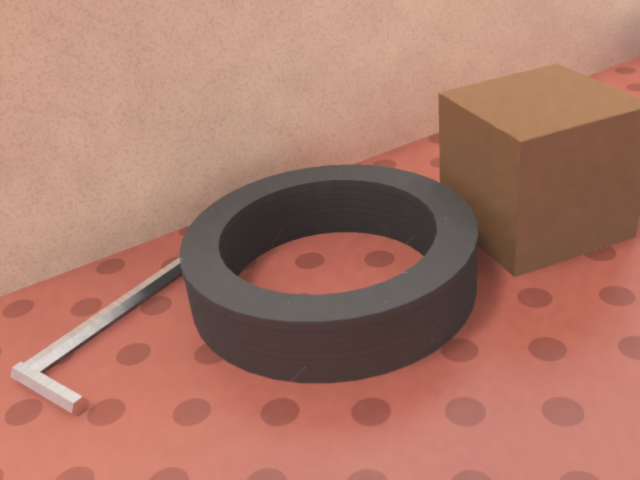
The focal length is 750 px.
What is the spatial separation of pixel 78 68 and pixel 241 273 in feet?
0.314

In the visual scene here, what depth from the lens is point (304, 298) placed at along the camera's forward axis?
227 mm

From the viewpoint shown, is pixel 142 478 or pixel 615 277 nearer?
pixel 142 478

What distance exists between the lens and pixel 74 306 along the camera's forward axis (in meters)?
0.278

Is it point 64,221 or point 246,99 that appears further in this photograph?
point 246,99

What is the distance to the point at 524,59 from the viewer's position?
0.391 m

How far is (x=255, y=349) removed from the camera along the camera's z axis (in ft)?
0.751

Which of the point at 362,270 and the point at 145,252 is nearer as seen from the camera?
the point at 362,270

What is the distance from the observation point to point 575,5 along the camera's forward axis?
0.396m

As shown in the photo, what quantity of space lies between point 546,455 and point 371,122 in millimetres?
196

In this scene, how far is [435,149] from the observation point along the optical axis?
0.362 meters

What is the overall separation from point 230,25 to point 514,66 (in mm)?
167

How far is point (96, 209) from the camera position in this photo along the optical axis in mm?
295

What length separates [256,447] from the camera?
209 millimetres

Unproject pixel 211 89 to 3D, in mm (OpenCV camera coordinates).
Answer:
(-44, -61, 301)

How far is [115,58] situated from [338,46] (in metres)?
0.099

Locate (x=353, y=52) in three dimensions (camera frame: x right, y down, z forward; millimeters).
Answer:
(15, -83, 331)
